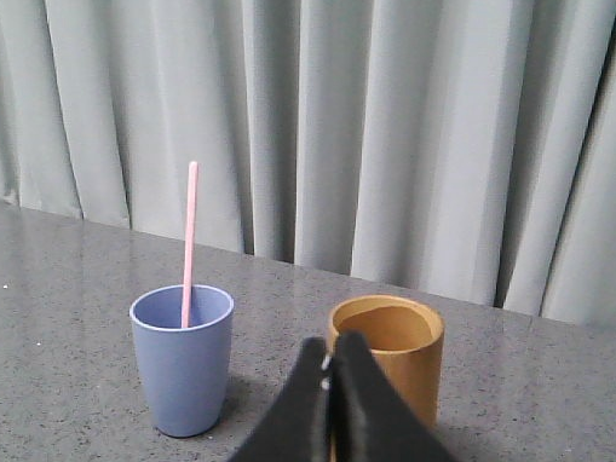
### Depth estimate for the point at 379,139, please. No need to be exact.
72 cm

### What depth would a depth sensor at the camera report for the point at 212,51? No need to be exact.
78 cm

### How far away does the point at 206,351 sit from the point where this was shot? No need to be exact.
46 cm

